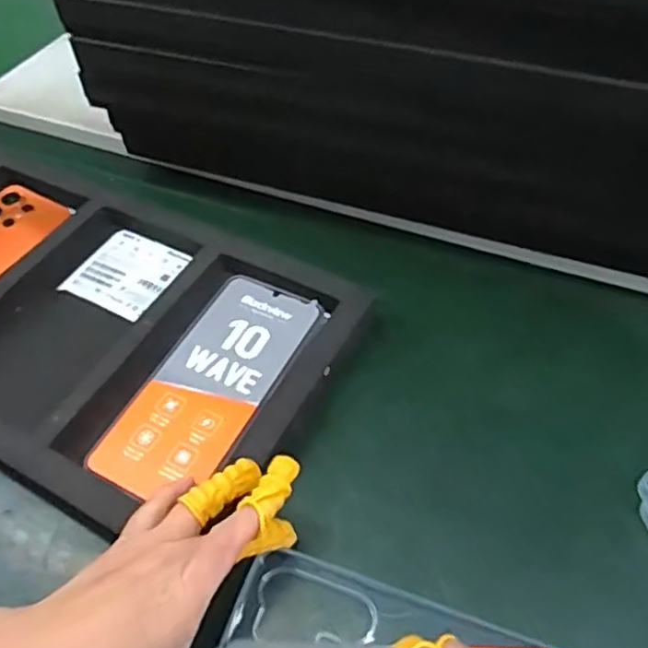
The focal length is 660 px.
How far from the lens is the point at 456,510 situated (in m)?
0.401

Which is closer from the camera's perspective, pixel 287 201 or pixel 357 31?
pixel 357 31

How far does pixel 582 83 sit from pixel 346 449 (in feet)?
0.843

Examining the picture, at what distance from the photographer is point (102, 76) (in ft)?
1.616

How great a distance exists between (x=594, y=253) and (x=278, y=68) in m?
0.256

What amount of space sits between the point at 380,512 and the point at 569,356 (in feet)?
0.561

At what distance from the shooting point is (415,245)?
0.519m

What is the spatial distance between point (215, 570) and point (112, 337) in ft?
0.648

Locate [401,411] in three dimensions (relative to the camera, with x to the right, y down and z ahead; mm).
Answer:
(51, 57, 438)

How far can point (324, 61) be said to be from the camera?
413 mm

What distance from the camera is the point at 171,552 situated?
32.3 centimetres

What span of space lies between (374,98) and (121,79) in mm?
205

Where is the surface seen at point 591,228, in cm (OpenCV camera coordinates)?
(18.1, -6.6, 44.6)

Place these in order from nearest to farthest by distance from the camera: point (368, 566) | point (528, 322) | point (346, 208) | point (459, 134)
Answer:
1. point (368, 566)
2. point (459, 134)
3. point (528, 322)
4. point (346, 208)

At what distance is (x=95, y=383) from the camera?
0.420 metres

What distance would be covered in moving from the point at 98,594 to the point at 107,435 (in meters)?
0.115

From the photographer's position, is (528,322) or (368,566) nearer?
(368,566)

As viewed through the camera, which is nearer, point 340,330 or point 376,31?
point 376,31

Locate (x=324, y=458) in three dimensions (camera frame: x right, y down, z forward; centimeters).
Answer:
(0.0, 8.3, 41.3)

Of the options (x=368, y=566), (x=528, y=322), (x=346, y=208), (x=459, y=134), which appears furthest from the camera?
(x=346, y=208)

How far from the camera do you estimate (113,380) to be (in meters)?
0.423

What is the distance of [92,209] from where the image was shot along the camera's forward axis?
1.710 feet

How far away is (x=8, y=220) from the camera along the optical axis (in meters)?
0.536
